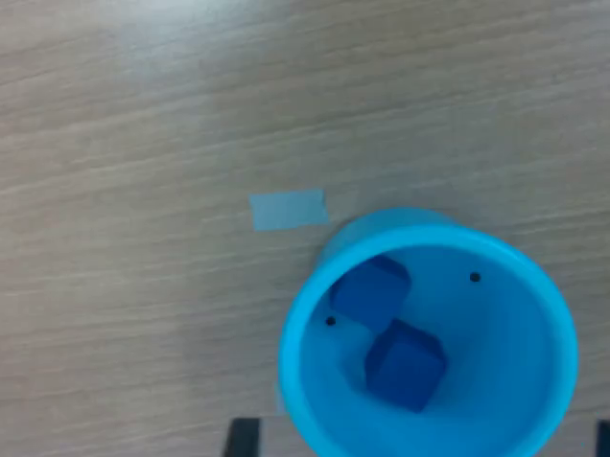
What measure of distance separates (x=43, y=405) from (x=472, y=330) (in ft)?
0.685

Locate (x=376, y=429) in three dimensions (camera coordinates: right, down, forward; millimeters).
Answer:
(28, 79, 231)

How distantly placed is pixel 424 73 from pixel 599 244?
10.9 cm

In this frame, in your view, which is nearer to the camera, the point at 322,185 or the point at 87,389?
the point at 322,185

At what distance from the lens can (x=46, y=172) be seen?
262mm

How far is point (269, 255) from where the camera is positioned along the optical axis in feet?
0.879

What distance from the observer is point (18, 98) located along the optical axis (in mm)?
255

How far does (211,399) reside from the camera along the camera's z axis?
0.287m

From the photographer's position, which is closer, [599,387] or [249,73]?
[249,73]

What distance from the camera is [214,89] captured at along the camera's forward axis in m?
0.251

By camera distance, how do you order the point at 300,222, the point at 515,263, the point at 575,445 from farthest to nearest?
the point at 575,445 > the point at 300,222 > the point at 515,263

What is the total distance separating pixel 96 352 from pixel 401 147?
17.3 centimetres

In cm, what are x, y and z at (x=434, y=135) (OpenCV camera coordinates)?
(5.6, -4.0, 25.2)

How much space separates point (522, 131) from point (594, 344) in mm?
105

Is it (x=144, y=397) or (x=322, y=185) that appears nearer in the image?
(x=322, y=185)

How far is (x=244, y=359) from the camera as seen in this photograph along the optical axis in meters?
0.281

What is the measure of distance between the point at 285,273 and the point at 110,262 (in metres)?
0.081

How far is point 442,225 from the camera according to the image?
0.188 meters

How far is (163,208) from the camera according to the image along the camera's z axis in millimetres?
264

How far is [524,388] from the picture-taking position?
8.51 inches

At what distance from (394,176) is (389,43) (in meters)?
0.056

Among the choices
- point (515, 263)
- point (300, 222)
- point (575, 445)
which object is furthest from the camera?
point (575, 445)

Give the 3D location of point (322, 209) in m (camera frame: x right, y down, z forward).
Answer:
(0.008, -0.009, 0.262)
